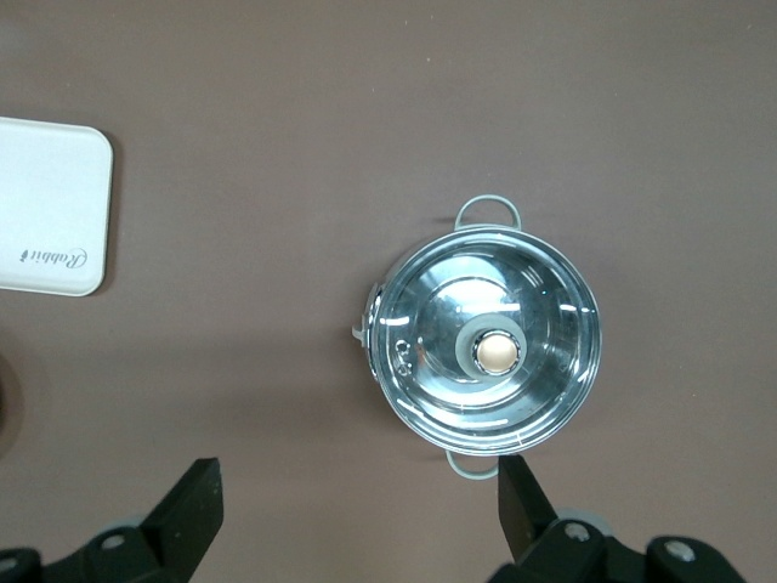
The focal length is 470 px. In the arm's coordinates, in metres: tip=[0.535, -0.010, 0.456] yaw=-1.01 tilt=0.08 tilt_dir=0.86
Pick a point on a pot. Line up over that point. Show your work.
Pot: at (478, 333)
Spot straight below the gripper: (386, 336)
Gap right in the image ≈ 0.090 m
Gap up in the image ≈ 0.010 m
Image right, in the arm's axes = (cos(yaw), sin(yaw)) = (cos(-1.01), sin(-1.01)) = (0.532, -0.847)
Image up, in the arm's axes = (-sin(yaw), cos(yaw)) = (0.847, 0.532)
Move = gap right × image right + gap up × image up = 0.090 × (0.532, -0.847) + 0.010 × (0.847, 0.532) = (0.056, -0.071) m
Target = tip + move = (0.535, -0.010) + (0.056, -0.071) = (0.591, -0.081) m
Length of the move = √(0.056² + (-0.071)²) = 0.090 m
Lined up to begin with (within 0.02 m)? 0.090 ≥ 0.02, so no
